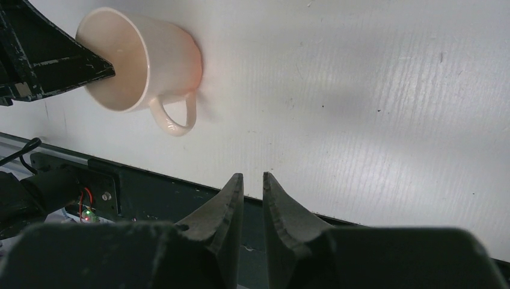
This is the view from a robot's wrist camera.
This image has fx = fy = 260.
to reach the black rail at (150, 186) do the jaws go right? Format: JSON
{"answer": false}

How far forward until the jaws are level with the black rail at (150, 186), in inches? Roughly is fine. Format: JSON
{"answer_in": 4}

